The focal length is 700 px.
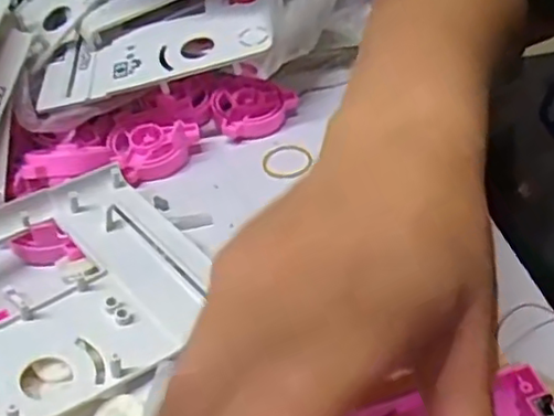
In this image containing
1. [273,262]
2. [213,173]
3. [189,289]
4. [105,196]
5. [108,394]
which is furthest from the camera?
[213,173]

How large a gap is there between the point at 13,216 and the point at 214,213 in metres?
0.106

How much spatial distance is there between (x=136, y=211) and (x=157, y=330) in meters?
0.081

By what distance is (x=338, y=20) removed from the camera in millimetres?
471

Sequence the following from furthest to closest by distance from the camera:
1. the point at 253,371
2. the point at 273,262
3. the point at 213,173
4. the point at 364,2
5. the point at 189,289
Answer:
1. the point at 364,2
2. the point at 213,173
3. the point at 189,289
4. the point at 273,262
5. the point at 253,371

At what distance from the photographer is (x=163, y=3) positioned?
449 millimetres

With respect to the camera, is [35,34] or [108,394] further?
[35,34]

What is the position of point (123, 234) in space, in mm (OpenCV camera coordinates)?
(-80, 14, 366)

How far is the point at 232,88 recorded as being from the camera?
1.515 feet

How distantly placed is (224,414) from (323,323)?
31mm

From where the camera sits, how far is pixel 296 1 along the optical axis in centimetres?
43.7

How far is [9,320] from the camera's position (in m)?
0.322

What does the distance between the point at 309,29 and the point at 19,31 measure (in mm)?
180

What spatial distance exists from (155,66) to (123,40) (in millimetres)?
40

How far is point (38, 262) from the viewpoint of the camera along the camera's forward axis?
37.2 centimetres

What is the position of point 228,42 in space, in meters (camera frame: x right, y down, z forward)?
(-0.028, -0.098, 0.413)

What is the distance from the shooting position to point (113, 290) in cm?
34.3

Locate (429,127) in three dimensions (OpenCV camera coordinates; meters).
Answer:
(0.049, -0.026, 0.225)

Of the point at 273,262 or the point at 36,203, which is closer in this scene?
the point at 273,262

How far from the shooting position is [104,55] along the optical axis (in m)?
0.434

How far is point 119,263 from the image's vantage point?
355 millimetres

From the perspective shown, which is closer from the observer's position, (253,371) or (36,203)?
(253,371)

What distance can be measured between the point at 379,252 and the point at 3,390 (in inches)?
7.50
